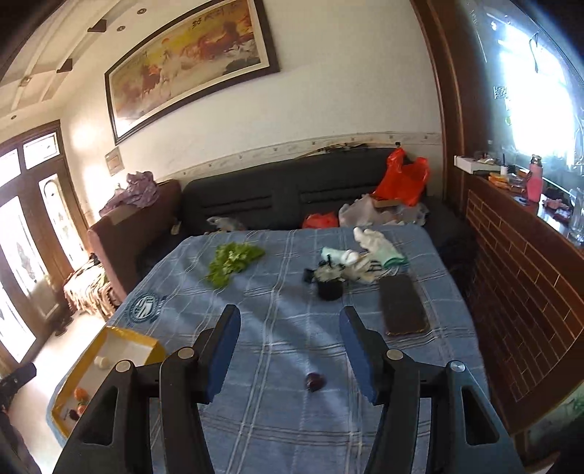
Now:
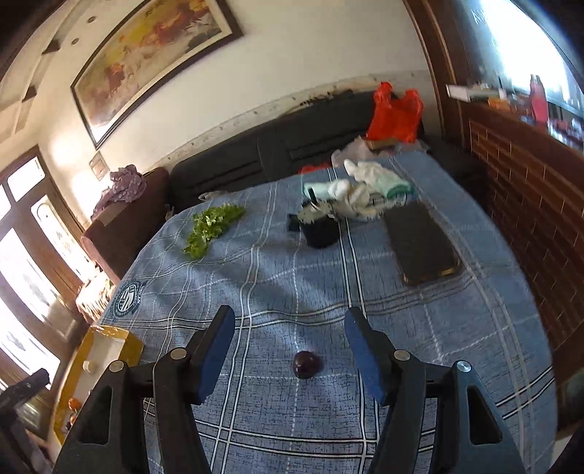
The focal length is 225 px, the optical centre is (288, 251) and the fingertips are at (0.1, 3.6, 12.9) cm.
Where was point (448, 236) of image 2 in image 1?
[423, 304]
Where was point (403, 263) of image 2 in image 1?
[387, 320]
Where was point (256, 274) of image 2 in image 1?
[275, 312]
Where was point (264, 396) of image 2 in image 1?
[280, 402]
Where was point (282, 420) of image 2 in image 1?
[294, 419]
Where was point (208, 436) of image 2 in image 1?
[231, 431]
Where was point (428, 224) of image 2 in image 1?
[410, 293]
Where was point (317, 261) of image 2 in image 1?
[326, 311]
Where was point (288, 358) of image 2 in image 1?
[301, 377]
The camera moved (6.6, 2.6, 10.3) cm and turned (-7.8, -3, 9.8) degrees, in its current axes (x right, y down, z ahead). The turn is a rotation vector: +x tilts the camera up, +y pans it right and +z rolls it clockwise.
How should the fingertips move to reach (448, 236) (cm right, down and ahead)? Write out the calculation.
Match in image 1: (423, 304)
Lens distortion: too large to triangulate
Estimated depth: about 24.9 cm
Right of the camera: about 21.8 cm
Down from the camera: about -2.1 cm
Offset = (right, down, depth) - fingertips = (21.8, -2.1, 24.9) - (0.1, 3.6, 12.9) = (21.7, -5.7, 12.0) cm
Between the fingers? no
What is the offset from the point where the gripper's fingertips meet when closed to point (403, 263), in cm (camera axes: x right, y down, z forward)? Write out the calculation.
Match in image 1: (387, 320)
Lens distortion: too large to triangulate
Estimated depth: about 25.1 cm
Right of the camera: about 14.2 cm
Down from the camera: about 1.5 cm
Offset = (right, down, depth) - fingertips = (14.2, 1.5, 25.1) - (0.1, 3.6, 12.9) = (14.1, -2.1, 12.2) cm
Between the fingers? no
